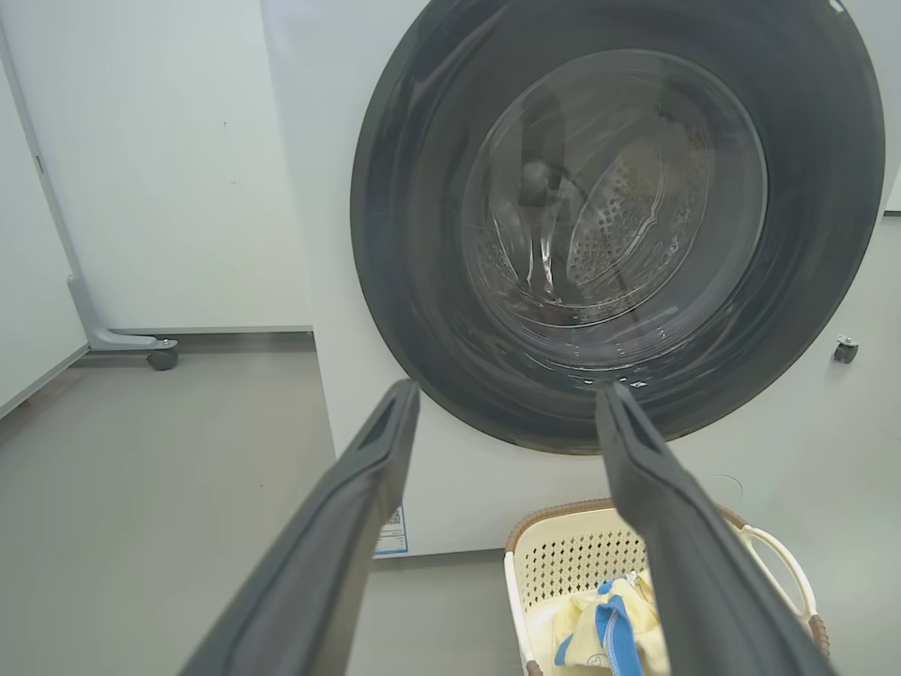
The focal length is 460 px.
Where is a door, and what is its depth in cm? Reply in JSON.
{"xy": [431, 141], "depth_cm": 37.1}
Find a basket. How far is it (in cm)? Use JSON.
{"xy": [562, 535], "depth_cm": 54.8}
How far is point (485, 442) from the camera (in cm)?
52.9
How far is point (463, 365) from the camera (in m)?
0.453
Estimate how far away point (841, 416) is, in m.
0.965
